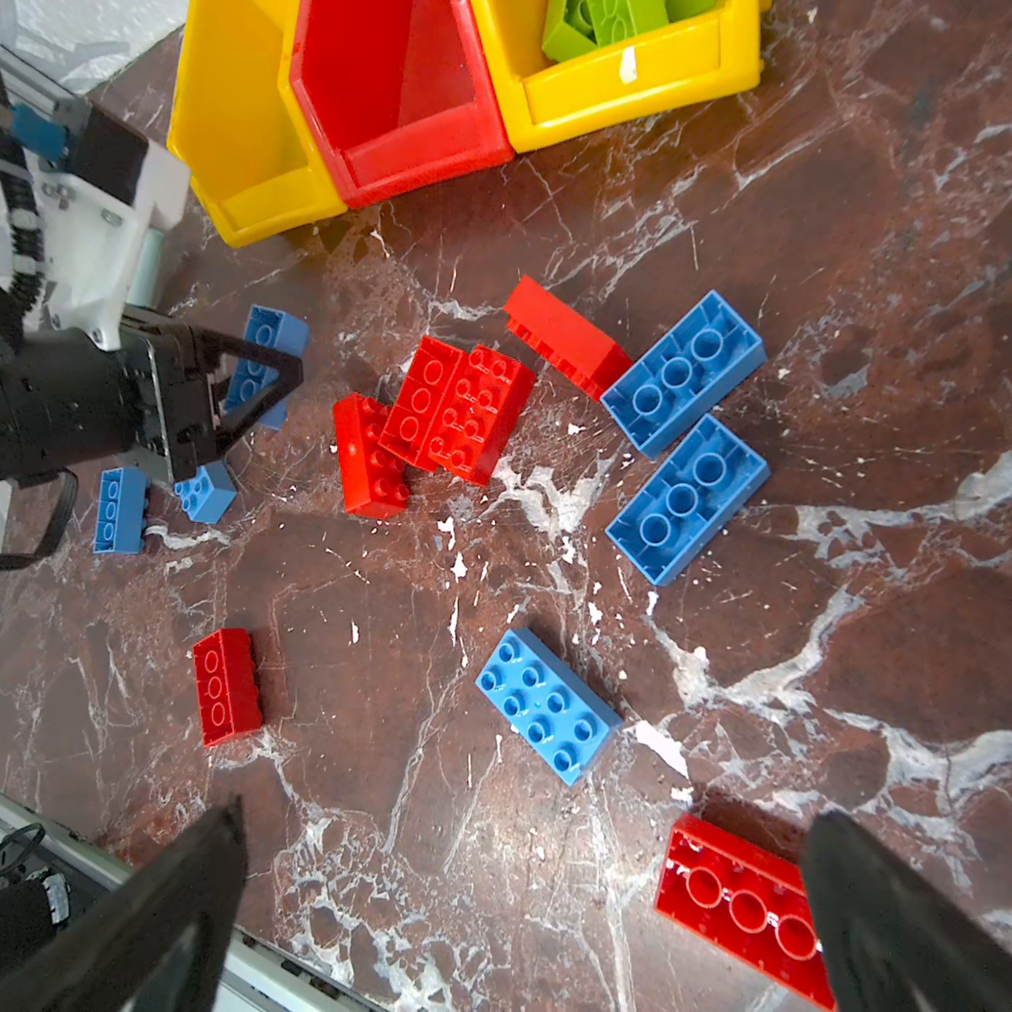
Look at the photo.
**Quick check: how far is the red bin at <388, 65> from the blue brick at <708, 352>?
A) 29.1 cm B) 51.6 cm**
A

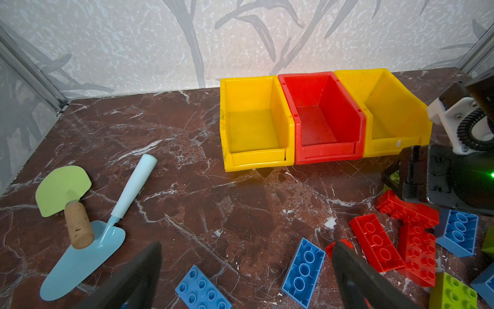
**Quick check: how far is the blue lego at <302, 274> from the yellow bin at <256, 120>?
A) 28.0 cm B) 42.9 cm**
A

